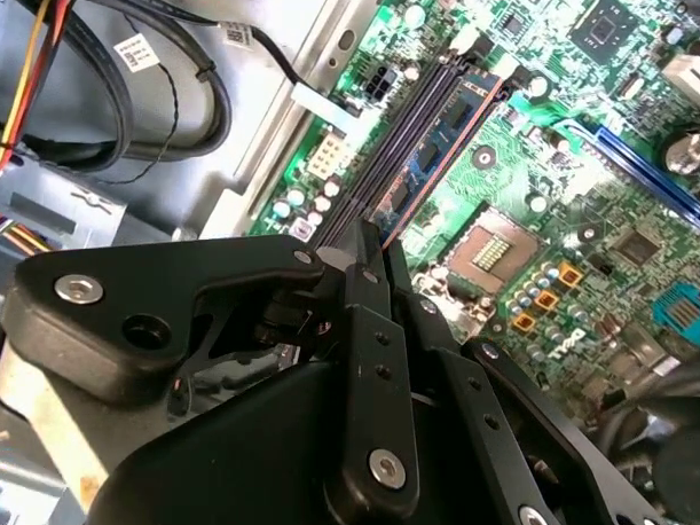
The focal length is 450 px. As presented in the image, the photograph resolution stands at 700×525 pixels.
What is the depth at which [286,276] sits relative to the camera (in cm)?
10.4

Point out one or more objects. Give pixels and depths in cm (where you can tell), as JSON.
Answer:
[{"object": "green motherboard", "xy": [583, 142], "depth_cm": 22.0}, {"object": "ram", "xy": [447, 117]}]

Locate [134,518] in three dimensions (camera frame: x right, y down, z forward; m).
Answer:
(-0.024, 0.028, 0.049)

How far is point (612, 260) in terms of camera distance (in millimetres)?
253

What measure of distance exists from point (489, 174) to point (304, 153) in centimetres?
9.4

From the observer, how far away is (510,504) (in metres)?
0.065

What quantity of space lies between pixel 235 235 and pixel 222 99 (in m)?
0.074

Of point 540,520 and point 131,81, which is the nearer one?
point 540,520

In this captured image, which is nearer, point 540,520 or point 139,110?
point 540,520

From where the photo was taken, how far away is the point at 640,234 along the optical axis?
24.4cm

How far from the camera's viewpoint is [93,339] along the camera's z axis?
0.206ft

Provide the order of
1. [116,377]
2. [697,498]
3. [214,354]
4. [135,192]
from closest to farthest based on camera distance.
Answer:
1. [116,377]
2. [214,354]
3. [697,498]
4. [135,192]

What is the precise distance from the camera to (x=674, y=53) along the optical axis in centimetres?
20.2

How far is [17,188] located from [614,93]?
26.7cm

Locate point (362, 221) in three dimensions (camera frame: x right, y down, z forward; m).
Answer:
(0.004, -0.014, 0.160)

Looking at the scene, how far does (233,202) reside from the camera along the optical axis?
24.1 cm

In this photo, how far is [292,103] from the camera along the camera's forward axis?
0.734ft

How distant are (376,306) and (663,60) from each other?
0.635ft
